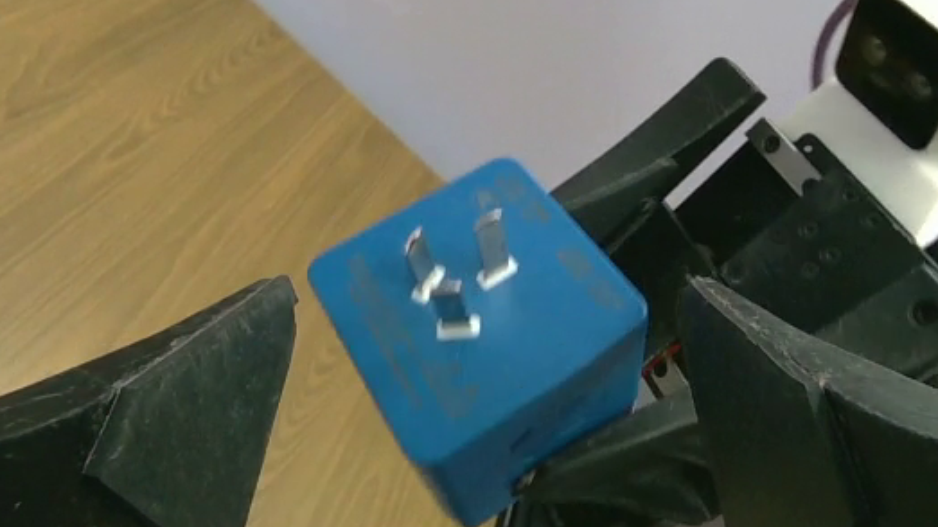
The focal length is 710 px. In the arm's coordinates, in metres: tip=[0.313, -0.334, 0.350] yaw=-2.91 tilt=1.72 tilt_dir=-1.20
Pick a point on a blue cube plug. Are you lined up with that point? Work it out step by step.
Blue cube plug: pixel (491, 328)
Going straight down, the gripper lands at: (476, 295)
Offset right in the image ≈ 0.005 m
Offset up in the image ≈ -0.006 m
Image right, in the arm's axes = (cos(yaw), sin(yaw)) = (cos(-2.91), sin(-2.91)) = (-0.973, -0.230)
Image up, in the arm's axes = (-sin(yaw), cos(yaw)) = (0.230, -0.973)
Move = offset right · image right + offset up · image up = 0.005 · (-0.973, -0.230) + (-0.006) · (0.230, -0.973) = (-0.006, 0.005) m
New position = tip + move = (0.313, -0.334) + (-0.006, 0.005) = (0.307, -0.329) m
Length of the move = √((-0.006)² + 0.005²) = 0.008 m
Lined up (within 0.02 m)? 0.008 < 0.02, so yes
